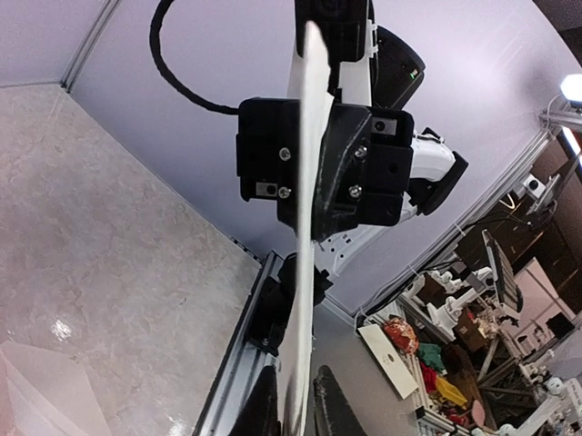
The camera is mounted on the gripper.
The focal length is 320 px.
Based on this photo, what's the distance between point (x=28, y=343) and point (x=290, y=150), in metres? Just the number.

0.340

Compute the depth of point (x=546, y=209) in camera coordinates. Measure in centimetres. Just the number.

47.5

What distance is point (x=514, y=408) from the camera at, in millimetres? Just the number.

2430

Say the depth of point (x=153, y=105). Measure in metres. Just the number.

0.694

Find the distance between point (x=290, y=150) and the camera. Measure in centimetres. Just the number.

17.6

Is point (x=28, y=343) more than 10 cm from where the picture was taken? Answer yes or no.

Yes

